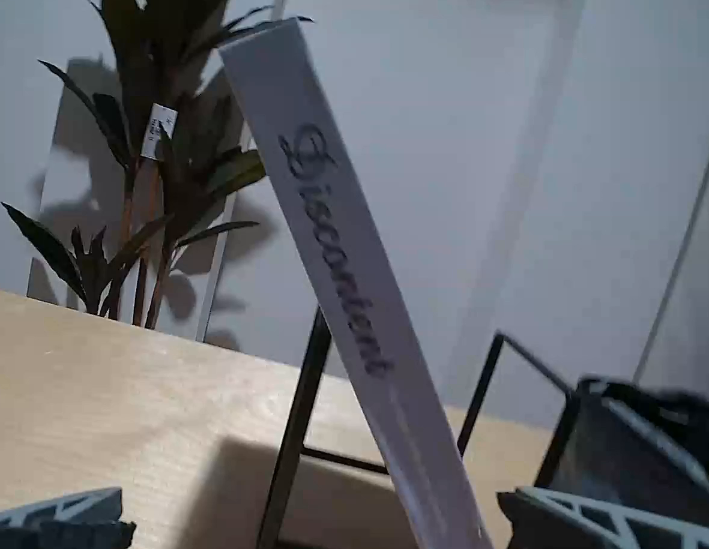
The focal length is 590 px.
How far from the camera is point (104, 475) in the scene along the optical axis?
327mm

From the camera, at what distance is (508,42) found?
1743 mm

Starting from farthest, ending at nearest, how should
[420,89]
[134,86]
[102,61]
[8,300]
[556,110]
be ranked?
[420,89], [556,110], [102,61], [134,86], [8,300]

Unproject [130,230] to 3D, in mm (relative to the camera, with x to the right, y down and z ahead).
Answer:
(-571, -120, 1473)

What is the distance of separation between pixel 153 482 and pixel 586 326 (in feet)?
5.19

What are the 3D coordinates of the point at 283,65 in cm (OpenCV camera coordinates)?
(-2.4, -7.3, 20.4)

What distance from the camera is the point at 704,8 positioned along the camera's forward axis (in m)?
1.58

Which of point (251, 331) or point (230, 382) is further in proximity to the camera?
point (251, 331)

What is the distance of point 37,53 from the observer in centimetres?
162.9

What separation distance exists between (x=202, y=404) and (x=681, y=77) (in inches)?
66.34

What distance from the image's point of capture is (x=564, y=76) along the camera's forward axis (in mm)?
1602

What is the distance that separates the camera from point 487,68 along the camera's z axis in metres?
1.75

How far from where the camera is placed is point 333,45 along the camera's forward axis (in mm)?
1715

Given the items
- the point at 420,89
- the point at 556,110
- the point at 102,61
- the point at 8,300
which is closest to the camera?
the point at 8,300

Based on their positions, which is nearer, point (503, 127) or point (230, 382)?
point (230, 382)

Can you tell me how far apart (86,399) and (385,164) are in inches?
57.11

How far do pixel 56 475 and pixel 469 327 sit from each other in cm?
156.7

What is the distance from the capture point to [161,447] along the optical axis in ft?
1.24

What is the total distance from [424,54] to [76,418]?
159.3 cm

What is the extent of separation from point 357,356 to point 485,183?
1654 millimetres

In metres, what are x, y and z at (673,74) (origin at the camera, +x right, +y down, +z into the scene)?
(0.895, -0.569, 1.607)

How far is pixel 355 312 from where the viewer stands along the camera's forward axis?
218 millimetres

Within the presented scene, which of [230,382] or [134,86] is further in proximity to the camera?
[134,86]
